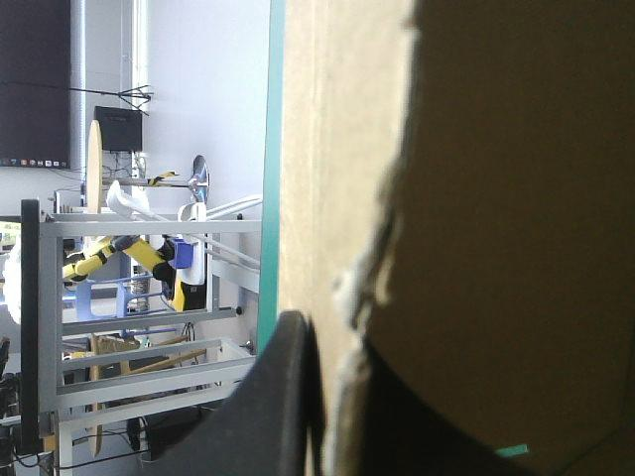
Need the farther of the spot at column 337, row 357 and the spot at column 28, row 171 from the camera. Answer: The spot at column 28, row 171
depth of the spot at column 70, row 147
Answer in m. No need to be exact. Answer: 4.2 meters
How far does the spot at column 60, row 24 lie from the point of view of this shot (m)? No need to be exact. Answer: 4.0 meters
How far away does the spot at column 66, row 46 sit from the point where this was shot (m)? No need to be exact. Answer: 4.1 meters
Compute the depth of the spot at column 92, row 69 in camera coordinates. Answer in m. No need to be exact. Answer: 4.2 meters
